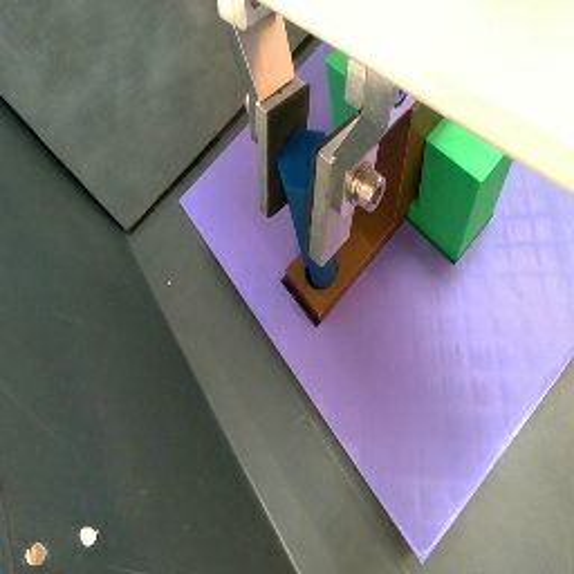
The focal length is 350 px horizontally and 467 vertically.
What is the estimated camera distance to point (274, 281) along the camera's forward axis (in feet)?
0.732

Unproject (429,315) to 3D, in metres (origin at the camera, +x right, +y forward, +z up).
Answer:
(0.082, 0.191, -0.011)

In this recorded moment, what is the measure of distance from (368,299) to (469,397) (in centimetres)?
6.4

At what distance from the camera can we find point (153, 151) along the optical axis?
0.334 metres

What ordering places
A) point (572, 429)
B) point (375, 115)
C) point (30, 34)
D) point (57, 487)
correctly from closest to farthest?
1. point (375, 115)
2. point (57, 487)
3. point (572, 429)
4. point (30, 34)

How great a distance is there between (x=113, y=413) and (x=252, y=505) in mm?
98

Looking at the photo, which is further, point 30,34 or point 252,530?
point 30,34

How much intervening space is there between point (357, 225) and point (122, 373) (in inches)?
6.28

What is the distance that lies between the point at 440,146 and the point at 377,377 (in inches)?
3.61

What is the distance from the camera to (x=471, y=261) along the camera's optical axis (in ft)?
0.640

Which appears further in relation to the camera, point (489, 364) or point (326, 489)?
point (326, 489)

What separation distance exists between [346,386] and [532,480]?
0.117m

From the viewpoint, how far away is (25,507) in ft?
0.426

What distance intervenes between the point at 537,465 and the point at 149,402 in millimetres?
232

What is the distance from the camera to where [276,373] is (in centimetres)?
25.8

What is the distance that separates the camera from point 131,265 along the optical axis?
31.5 cm

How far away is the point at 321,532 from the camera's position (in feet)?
0.716

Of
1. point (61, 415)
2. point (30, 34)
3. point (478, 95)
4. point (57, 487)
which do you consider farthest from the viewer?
point (30, 34)

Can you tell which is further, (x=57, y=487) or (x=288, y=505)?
(x=288, y=505)

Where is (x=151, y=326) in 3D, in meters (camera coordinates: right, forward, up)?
(-0.101, 0.276, -0.022)

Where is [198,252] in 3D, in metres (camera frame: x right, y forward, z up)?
(-0.073, 0.314, 0.025)

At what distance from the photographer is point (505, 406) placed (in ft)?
0.551

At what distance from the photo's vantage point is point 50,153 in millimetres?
330
